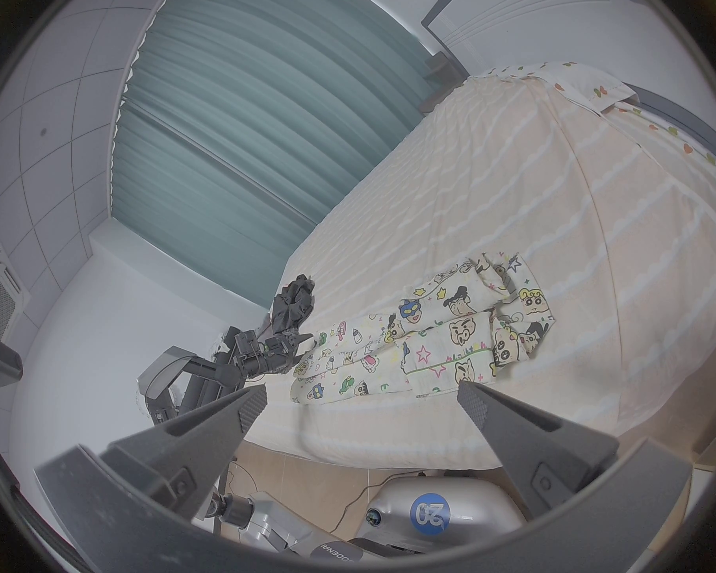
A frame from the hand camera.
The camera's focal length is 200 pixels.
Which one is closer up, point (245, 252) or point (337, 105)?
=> point (337, 105)
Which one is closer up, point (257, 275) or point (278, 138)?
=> point (278, 138)
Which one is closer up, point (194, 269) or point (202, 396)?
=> point (202, 396)
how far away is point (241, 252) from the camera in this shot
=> roughly 7 feet
